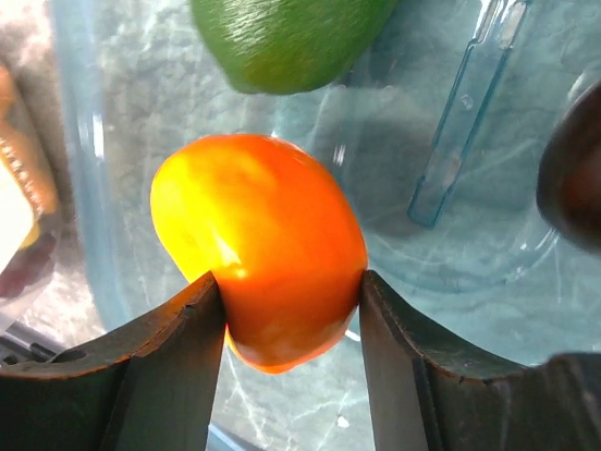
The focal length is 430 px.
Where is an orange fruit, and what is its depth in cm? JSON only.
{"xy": [267, 243], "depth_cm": 11.8}
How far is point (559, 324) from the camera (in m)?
0.178
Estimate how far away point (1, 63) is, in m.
0.306
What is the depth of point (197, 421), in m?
0.106
